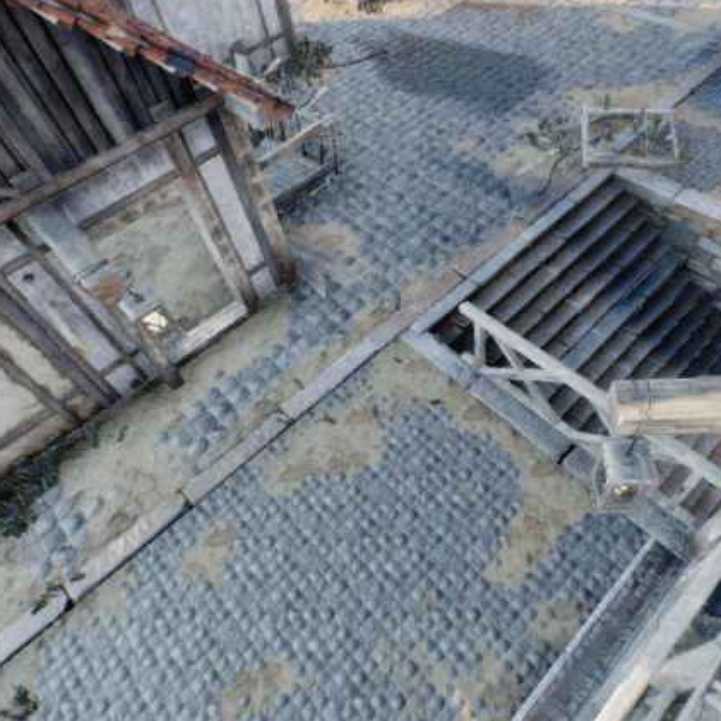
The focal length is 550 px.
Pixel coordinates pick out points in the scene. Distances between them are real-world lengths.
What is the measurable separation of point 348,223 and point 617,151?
4573 mm

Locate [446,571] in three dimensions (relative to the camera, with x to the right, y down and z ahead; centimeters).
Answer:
(88, 210, 553)

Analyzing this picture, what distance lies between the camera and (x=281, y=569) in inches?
229

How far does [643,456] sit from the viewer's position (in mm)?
3313

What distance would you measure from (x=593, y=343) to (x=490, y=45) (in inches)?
288

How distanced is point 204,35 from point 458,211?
20.6ft

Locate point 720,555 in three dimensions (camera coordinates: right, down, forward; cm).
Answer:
(281, 151, 412)

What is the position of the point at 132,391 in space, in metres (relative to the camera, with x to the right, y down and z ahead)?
(-2.89, 0.38, 7.30)

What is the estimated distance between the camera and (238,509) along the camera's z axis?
628 centimetres

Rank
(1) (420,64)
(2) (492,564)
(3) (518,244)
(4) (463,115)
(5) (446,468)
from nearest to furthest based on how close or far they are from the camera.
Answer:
1. (2) (492,564)
2. (5) (446,468)
3. (3) (518,244)
4. (4) (463,115)
5. (1) (420,64)

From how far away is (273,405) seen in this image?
700 cm

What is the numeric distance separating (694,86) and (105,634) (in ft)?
39.6

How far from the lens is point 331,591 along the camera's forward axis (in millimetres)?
5617

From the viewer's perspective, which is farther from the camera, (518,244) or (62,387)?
(518,244)

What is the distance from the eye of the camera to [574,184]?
8350 mm

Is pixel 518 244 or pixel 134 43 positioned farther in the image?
pixel 518 244

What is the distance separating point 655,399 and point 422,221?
6.05 meters

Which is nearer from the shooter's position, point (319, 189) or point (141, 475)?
point (141, 475)

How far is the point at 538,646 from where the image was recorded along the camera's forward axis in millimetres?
5018

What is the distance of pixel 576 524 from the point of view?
218 inches

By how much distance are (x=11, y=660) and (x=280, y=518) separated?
2.86 m

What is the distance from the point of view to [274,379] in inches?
284

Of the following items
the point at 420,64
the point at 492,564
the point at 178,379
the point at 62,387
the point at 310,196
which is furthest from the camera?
the point at 420,64
